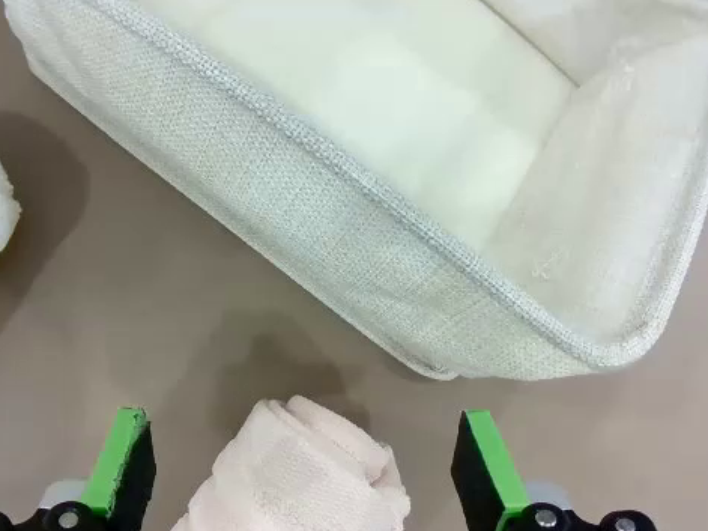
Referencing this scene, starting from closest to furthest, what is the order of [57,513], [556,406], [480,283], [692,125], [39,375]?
[57,513] < [480,283] < [692,125] < [39,375] < [556,406]

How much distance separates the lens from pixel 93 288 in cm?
22.6

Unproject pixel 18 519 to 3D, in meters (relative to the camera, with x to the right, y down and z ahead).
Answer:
(-0.154, 0.119, 0.203)

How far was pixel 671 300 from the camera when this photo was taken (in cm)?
15.6

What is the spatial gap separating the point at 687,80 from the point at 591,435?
0.193 m

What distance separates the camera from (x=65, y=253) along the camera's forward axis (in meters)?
0.224

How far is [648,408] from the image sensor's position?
29.3 centimetres

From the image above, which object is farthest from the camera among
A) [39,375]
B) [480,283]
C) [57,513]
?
[39,375]

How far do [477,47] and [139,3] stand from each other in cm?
18.3

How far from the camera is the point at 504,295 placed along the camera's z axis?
14.2cm

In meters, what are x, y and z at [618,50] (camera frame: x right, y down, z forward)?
(0.149, -0.120, 0.268)

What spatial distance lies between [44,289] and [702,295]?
0.383 m

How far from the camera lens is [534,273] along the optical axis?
222 mm

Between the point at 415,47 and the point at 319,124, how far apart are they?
0.072 meters

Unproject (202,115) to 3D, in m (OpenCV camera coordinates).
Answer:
(-0.044, -0.044, 0.152)

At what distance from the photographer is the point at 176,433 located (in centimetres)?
22.8

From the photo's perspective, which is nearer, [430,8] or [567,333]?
[567,333]

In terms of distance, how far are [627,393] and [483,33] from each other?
0.223m

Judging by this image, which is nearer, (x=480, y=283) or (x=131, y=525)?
(x=131, y=525)

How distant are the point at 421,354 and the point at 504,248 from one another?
6.8cm

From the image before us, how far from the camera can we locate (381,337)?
0.802 ft

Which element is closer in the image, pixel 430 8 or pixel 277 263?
pixel 277 263

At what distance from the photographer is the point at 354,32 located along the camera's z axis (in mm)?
268
